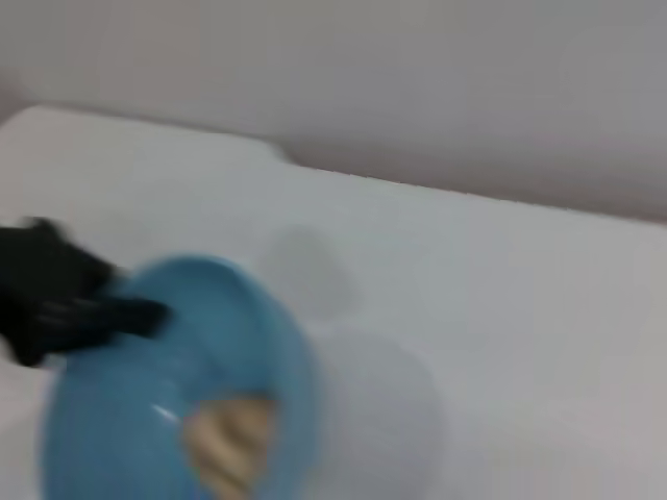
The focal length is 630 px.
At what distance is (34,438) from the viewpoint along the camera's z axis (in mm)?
446

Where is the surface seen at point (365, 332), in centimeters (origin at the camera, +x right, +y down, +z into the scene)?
(1.7, 5.5, 42.9)

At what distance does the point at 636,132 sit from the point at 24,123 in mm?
687

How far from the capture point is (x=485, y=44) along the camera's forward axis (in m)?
0.407

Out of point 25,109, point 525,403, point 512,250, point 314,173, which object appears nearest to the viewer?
point 525,403

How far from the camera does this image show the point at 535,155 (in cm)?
46.5

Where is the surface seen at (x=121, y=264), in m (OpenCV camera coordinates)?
(-0.189, 0.011, 0.546)

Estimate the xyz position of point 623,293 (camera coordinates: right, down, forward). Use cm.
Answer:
(17.6, 2.6, 39.7)

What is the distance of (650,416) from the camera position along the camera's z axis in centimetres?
34.1

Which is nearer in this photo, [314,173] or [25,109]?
[314,173]

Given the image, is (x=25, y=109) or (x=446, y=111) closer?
(x=446, y=111)

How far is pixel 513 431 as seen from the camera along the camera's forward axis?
13.97 inches

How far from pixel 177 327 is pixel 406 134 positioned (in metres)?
0.236

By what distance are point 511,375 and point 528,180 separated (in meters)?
0.175

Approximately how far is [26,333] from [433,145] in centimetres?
32.0

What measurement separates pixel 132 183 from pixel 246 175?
12.3 centimetres

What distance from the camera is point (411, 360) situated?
1.325 feet

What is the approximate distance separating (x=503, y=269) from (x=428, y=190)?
105 mm

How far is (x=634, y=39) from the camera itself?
360mm

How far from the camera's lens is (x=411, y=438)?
0.369 meters

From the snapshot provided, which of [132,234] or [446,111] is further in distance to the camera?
[132,234]

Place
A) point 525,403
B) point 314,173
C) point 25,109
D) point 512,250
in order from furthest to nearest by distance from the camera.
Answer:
point 25,109 > point 314,173 > point 512,250 > point 525,403

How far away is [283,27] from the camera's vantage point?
1.569 feet
